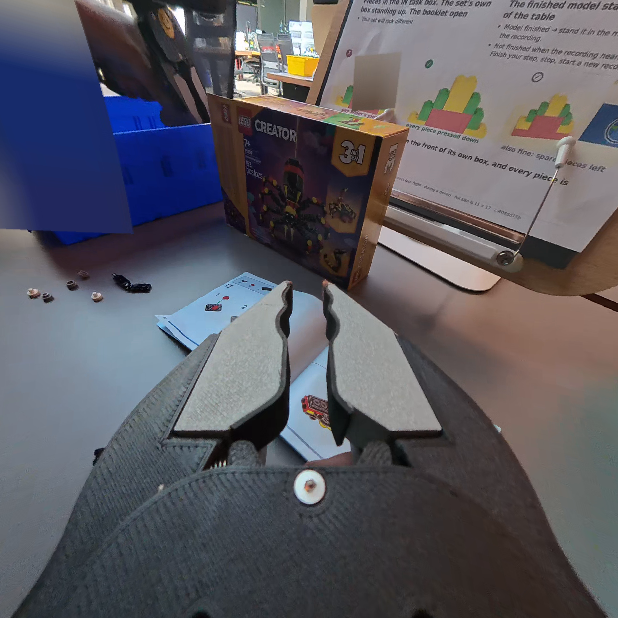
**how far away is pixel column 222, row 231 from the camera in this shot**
34.0 cm

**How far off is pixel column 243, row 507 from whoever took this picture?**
4.7 cm

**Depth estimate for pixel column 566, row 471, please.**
16.6 cm

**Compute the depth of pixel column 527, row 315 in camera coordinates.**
26.8 cm

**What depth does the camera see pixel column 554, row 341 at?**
24.5 cm

